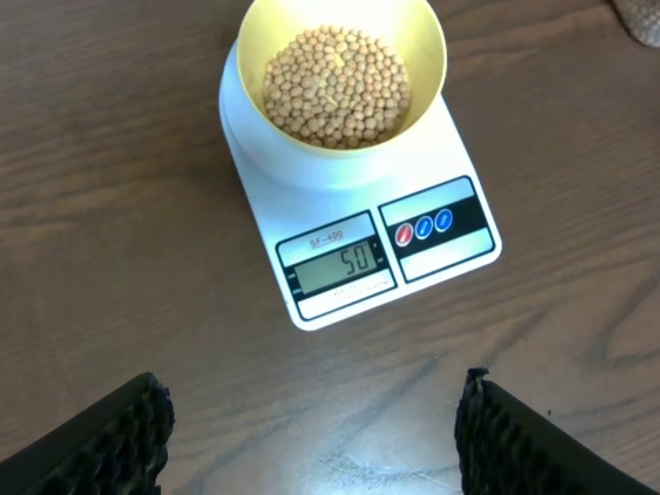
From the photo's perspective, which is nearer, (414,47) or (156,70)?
(414,47)

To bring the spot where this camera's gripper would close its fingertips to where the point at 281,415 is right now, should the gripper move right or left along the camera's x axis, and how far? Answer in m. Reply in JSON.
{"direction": "left", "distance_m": 0.029}

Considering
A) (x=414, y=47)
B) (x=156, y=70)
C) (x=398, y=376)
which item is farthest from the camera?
(x=156, y=70)

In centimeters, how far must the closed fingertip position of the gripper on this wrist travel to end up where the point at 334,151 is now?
16.9

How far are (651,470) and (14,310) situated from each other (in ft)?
1.447

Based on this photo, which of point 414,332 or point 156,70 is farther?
point 156,70

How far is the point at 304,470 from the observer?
28.8 cm

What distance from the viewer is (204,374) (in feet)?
0.970

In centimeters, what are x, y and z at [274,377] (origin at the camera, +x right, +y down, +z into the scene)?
(-3.8, 8.7, 29.7)

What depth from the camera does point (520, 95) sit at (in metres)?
0.342

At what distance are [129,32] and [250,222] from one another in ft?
0.586

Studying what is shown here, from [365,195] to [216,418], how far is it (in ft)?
0.581

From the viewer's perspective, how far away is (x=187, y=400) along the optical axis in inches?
11.50

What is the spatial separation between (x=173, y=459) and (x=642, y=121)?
0.416 metres

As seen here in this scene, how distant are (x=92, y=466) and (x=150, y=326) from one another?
245 mm

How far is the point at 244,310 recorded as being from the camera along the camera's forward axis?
0.999 ft

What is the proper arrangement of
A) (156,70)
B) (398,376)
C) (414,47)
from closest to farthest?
(414,47), (398,376), (156,70)

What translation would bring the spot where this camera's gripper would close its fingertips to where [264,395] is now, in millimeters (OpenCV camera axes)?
(-40, 64, 200)

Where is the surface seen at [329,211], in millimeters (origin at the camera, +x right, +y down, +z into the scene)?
(-1, -24, 297)

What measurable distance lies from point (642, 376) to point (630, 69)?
231 mm

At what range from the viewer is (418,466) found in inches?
11.47

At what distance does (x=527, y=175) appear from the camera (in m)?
0.331

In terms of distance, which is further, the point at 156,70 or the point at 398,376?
the point at 156,70

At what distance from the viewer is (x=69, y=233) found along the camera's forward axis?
0.308 m

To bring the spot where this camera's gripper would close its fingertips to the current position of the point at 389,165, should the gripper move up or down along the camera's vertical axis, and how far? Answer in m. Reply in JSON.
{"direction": "up", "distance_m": 0.087}

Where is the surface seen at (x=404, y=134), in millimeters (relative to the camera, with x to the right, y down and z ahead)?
(40, -61, 242)

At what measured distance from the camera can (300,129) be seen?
0.270 m
